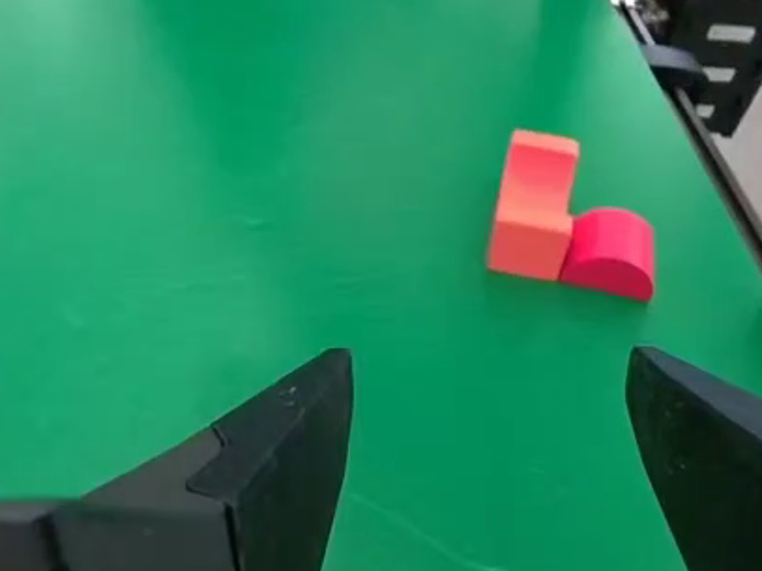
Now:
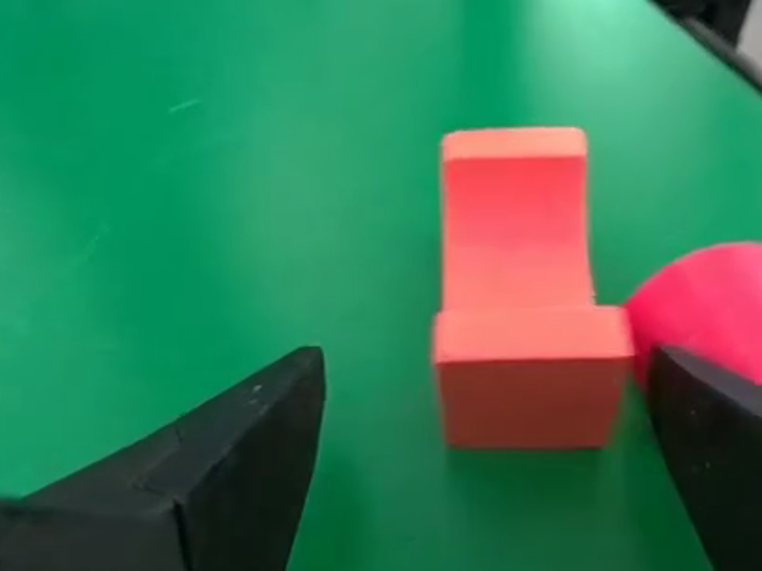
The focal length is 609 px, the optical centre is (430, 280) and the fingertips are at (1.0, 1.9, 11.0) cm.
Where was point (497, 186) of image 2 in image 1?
[527, 163]
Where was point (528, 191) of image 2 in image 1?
[540, 168]
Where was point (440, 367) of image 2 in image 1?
[496, 222]
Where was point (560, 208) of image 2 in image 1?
[553, 178]
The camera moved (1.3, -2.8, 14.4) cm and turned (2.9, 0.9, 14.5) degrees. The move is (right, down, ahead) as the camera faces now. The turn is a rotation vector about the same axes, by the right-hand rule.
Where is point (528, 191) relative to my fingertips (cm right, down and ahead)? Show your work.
In image 1: (540, 168)
Lens distortion: small, but the parallax is too slight for a reliable depth
Estimated depth ≈ 11.2 cm
Right of the camera = (x − centre x) × depth ÷ focal length = (528 − 430) × 11.2 ÷ 609 = 1.8 cm
Down from the camera = (y − centre y) × depth ÷ focal length = (191 − 280) × 11.2 ÷ 609 = -1.6 cm
Offset = (right, down, depth) − fingertips = (1.8, -1.6, 11.2) − (1.0, 1.9, 11.0) = (0.8, -3.5, 0.2) cm
Between the fingers? no
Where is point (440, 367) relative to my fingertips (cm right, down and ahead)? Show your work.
In image 1: (496, 222)
Lens distortion: small
Without the rotation = (496, 222) rotated by (-2.9, -0.9, -14.5) degrees = (474, 239)
Parallax in y = 239 − 367 = -128 px
Pixels from centre = 239 − 280 = -41 px
Depth = (focal length × move down − pixels from centre × move ahead) ÷ parallax = (609 × (-2.8) − (-41) × 14.4) ÷ (-128) = (-1705.2 − (-590.4)) ÷ (-128) = -1114.8 ÷ (-128) = 8.7 cm
Right of the camera = (x − centre x) × depth ÷ focal length = (440 − 430) × 8.7 ÷ 609 = 0.1 cm
Down from the camera = (y − centre y) × depth ÷ focal length = (367 − 280) × 8.7 ÷ 609 = 1.2 cm
Offset = (right, down, depth) − fingertips = (0.1, 1.2, 8.7) − (1.0, 1.9, 11.0) = (-0.9, -0.7, -2.3) cm
Between the fingers? maybe
